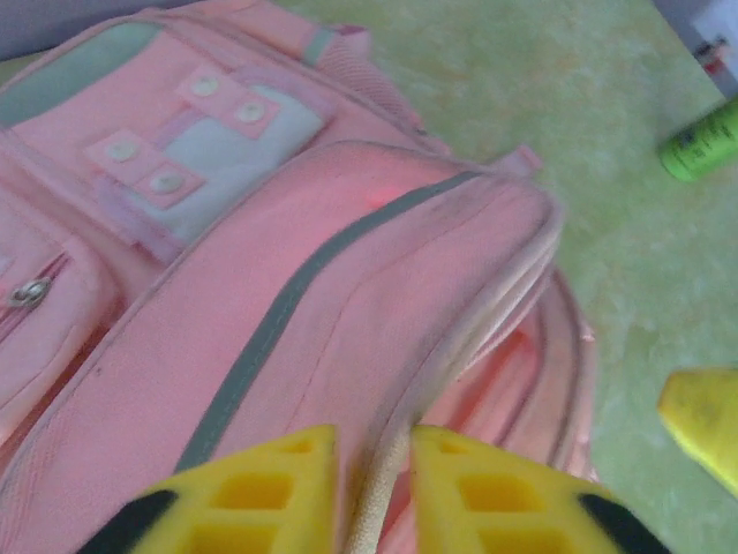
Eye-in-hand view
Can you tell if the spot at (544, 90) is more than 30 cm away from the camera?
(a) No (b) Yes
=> (b)
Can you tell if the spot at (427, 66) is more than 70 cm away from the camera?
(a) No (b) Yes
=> (a)
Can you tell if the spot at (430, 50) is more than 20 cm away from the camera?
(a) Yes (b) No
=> (a)
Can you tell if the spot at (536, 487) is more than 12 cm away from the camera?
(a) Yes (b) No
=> (b)
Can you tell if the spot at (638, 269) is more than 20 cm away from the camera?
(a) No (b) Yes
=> (b)
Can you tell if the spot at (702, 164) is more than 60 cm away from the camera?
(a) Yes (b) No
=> (b)
